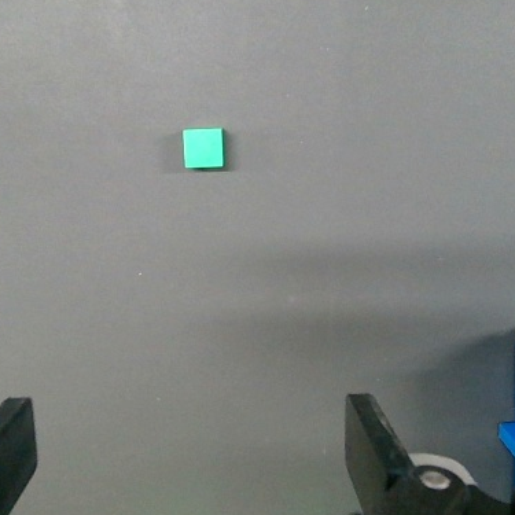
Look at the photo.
Prompt: How much farther forward along the gripper's axis is the green cube @ (203, 142) than the fingertips?
Response: 0.339 meters

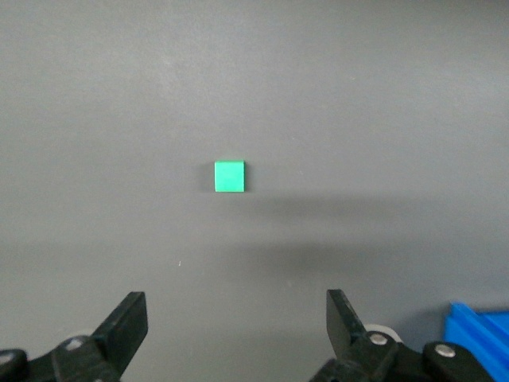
Prompt: How much farther forward along the gripper's axis is the green cube @ (228, 177) than the fingertips?
Response: 0.221 meters

